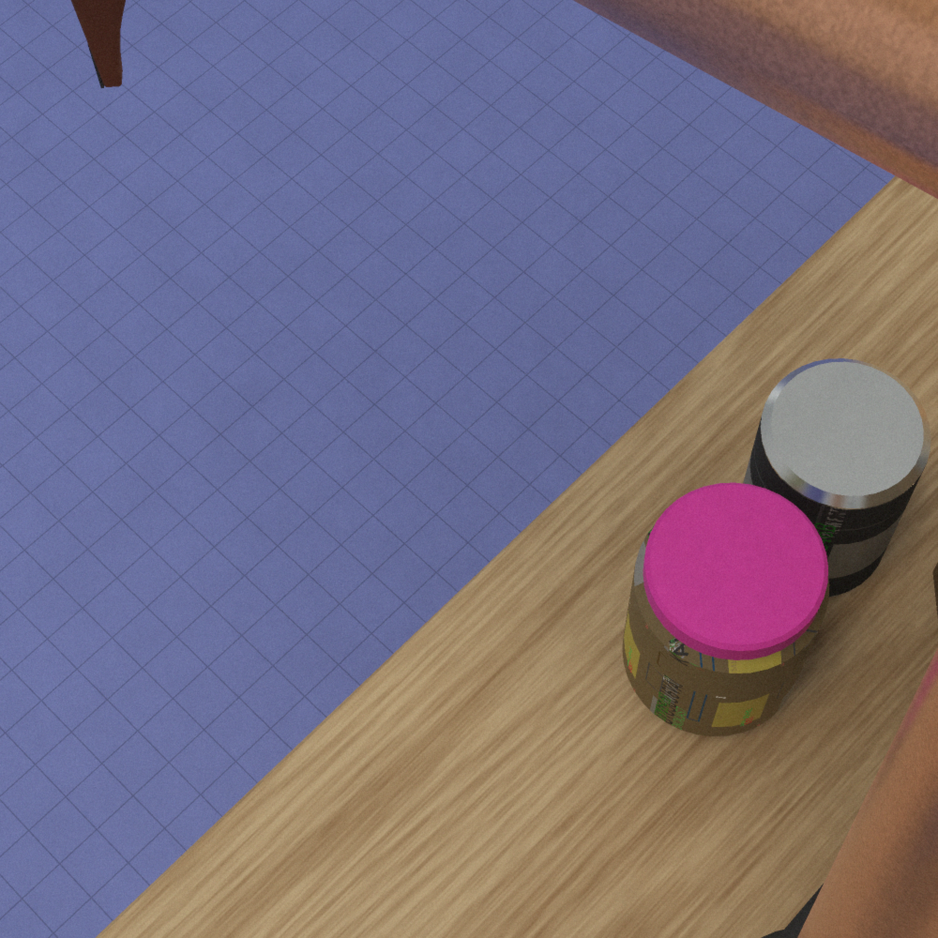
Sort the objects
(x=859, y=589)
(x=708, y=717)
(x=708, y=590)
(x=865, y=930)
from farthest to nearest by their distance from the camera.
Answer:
1. (x=859, y=589)
2. (x=708, y=717)
3. (x=708, y=590)
4. (x=865, y=930)

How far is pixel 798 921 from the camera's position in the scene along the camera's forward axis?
2.256ft

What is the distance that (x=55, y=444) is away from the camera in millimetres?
1738

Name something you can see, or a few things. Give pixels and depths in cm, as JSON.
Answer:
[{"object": "jar", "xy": [724, 608], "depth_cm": 75.4}]

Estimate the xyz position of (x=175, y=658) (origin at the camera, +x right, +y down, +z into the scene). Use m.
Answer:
(-0.264, 0.171, 1.640)

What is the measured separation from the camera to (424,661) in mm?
863

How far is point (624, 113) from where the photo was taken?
6.232 feet

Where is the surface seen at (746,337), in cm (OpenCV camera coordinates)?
(14.3, -6.8, 93.9)

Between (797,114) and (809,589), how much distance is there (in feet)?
1.64

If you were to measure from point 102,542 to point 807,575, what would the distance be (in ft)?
3.44

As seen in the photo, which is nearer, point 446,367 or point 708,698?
point 708,698

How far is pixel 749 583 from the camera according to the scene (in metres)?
0.76

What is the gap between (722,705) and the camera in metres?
0.80

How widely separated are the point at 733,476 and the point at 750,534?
0.14m

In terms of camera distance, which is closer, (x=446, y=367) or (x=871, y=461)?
(x=871, y=461)

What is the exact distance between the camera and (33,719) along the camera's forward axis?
161.6 centimetres

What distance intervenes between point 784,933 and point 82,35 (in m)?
1.52

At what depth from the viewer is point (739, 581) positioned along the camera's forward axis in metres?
0.76
